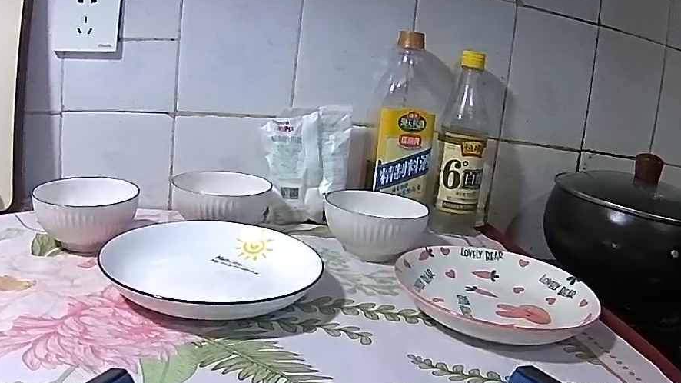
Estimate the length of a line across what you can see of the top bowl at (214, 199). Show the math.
True span ≈ 11.0 cm
Edges: (171, 192), (269, 200)
Apparent span = √((269 - 171)² + (200 - 192)²) = 98 px
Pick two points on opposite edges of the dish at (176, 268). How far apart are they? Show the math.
True span ≈ 19.5 cm
Edges: (102, 270), (323, 270)
Apparent span = 323 - 102 = 221 px
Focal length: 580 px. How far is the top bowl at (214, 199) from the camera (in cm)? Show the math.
Distance from the camera = focal length · true span / apparent span = 580 · 11.0 / 98 = 65.1 cm
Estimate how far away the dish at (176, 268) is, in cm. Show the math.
Distance from the camera = focal length · true span / apparent span = 580 · 19.5 / 221 = 51.2 cm
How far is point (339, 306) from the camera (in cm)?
51.6
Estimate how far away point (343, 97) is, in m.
0.736
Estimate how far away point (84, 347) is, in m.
0.398
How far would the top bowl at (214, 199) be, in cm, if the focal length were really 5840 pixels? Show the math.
Distance from the camera = focal length · true span / apparent span = 5840 · 11.0 / 98 = 655.5 cm
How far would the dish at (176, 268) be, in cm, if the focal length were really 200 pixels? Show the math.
Distance from the camera = focal length · true span / apparent span = 200 · 19.5 / 221 = 17.6 cm
